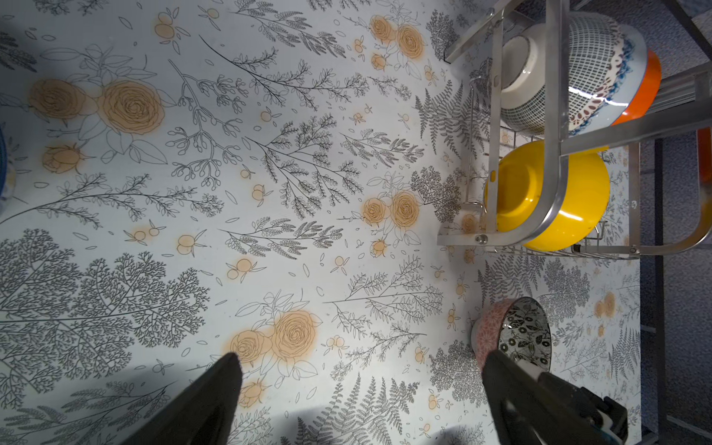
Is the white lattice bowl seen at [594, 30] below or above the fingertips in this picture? In the picture, the white lattice bowl seen at [594, 30] is above the fingertips.
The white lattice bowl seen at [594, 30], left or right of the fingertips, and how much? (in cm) Best guess: 21.0 cm to the right.
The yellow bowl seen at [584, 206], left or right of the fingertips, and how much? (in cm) Best guess: 19.6 cm to the right.
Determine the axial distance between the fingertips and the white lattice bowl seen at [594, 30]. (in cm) About 20.9 cm along the axis.
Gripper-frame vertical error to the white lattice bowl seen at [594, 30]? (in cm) Move the gripper 13.0 cm up.
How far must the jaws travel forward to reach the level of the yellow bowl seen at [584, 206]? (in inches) 5.4 in or so.
